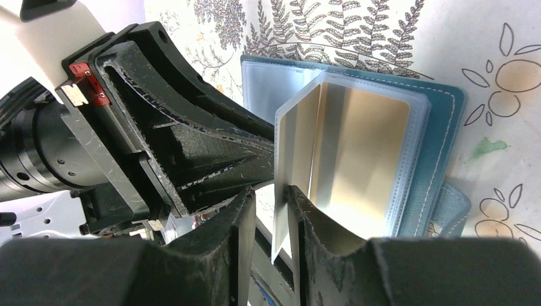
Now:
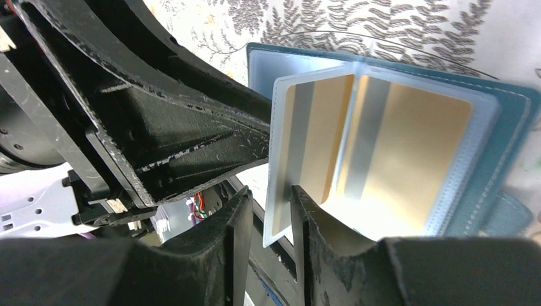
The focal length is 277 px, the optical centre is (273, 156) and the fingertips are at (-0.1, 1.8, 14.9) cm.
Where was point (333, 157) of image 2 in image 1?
[311, 160]
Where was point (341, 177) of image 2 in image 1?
[314, 177]
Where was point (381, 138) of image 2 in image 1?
[342, 139]
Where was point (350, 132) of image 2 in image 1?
[318, 135]
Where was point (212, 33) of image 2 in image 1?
[203, 49]
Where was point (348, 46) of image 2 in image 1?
[312, 55]
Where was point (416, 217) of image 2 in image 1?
[377, 214]
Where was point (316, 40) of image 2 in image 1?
[287, 51]
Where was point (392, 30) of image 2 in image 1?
[347, 39]
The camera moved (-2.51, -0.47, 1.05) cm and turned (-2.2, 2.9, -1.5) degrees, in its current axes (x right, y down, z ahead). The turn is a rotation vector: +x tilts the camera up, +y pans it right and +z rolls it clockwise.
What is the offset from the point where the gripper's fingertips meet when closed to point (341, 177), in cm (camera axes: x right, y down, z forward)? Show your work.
In image 1: (314, 177)
Lens distortion: small
With the camera's turn undone = (314, 177) rotated by (2.2, -2.9, 1.5) degrees = (299, 167)
Disparity in x = 299 - 341 = -42 px
Pixels from centre = 299 - 273 = 26 px
Depth = (focal length * move right - pixels from centre * move ahead) / disparity = (277 * (-2.51) - 26 * 1.05) / (-42) = (-695.27 - 27.3) / (-42) = -722.57 / (-42) = 17.2 cm
Right of the camera = (x - centre x) * depth / focal length = (341 - 273) * 17.2 / 277 = 4.2 cm
Down from the camera = (y - centre y) * depth / focal length = (177 - 156) * 17.2 / 277 = 1.3 cm
From the fingertips = (right, down, depth) - fingertips = (4.2, 1.3, 17.2) - (-0.1, 1.8, 14.9) = (4.3, -0.5, 2.3) cm
Would closing now pinch that exact spot? no
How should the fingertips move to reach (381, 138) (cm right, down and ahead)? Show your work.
In image 1: (342, 139)
Lens distortion: small
With the camera's turn undone = (342, 139) rotated by (2.2, -2.9, 1.5) degrees = (328, 130)
Disparity in x = 328 - 381 = -53 px
Pixels from centre = 328 - 273 = 55 px
Depth = (focal length * move right - pixels from centre * move ahead) / disparity = (277 * (-2.51) - 55 * 1.05) / (-53) = (-695.27 - 57.75) / (-53) = -753.02 / (-53) = 14.2 cm
Right of the camera = (x - centre x) * depth / focal length = (381 - 273) * 14.2 / 277 = 5.5 cm
Down from the camera = (y - centre y) * depth / focal length = (138 - 156) * 14.2 / 277 = -0.9 cm
From the fingertips = (right, down, depth) - fingertips = (5.5, -0.9, 14.2) - (-0.1, 1.8, 14.9) = (5.6, -2.7, -0.7) cm
Would closing now pinch that exact spot? no
